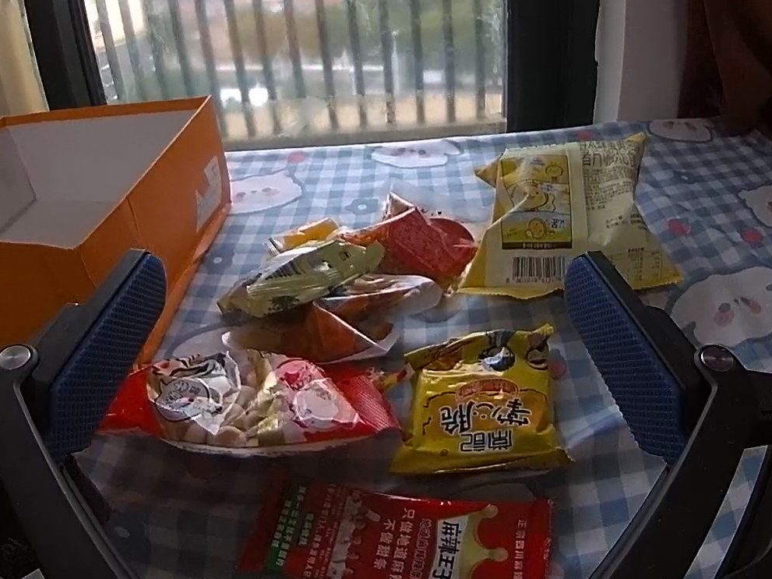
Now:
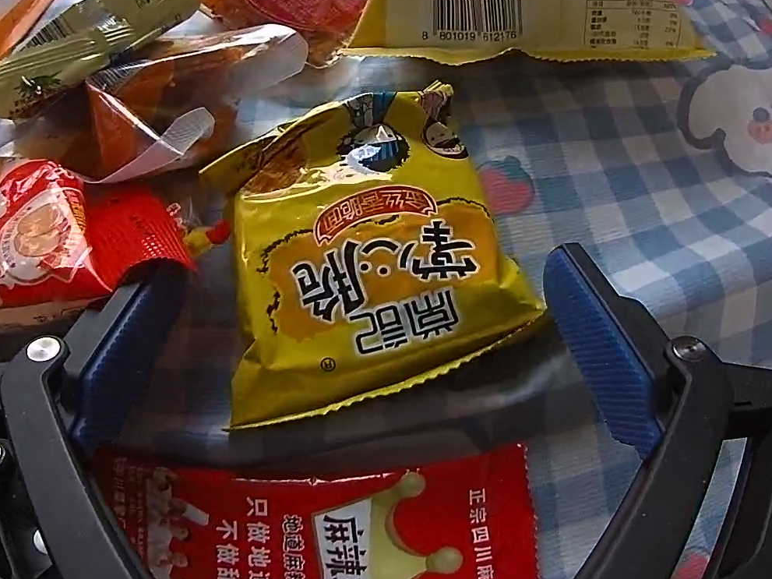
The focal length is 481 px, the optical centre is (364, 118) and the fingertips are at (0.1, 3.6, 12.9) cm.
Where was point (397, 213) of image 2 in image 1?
[499, 392]
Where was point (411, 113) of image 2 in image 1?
[521, 343]
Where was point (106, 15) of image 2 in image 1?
[322, 262]
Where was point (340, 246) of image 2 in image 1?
[466, 402]
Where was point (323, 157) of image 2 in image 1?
[470, 359]
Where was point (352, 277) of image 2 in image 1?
[467, 417]
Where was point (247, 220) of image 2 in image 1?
[424, 383]
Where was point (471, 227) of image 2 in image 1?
[534, 404]
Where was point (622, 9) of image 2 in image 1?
[624, 259]
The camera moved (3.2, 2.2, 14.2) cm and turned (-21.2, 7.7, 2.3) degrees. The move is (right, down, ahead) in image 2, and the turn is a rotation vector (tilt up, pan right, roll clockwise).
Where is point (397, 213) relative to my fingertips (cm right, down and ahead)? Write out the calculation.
Same point in image 1: (499, 392)
Lens distortion: too large to triangulate
Estimated depth ~ 12.3 cm
Right of the camera = (x - centre x) * depth / focal length = (397 - 364) * 12.3 / 481 = 0.8 cm
Down from the camera = (y - centre y) * depth / focal length = (213 - 118) * 12.3 / 481 = 2.4 cm
Offset = (right, down, depth) - fingertips = (0.8, 2.4, 12.3) - (0.1, 3.6, 12.9) = (0.7, -1.2, -0.6) cm
Between the fingers? maybe
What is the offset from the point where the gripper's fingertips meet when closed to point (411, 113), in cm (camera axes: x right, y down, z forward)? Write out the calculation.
Same point in image 1: (521, 343)
Lens distortion: too large to triangulate
Estimated depth ~ 14.6 cm
Right of the camera = (x - centre x) * depth / focal length = (411 - 364) * 14.6 / 481 = 1.4 cm
Down from the camera = (y - centre y) * depth / focal length = (113 - 118) * 14.6 / 481 = -0.2 cm
Offset = (right, down, depth) - fingertips = (1.4, -0.2, 14.6) - (0.1, 3.6, 12.9) = (1.3, -3.8, 1.7) cm
Between the fingers? no
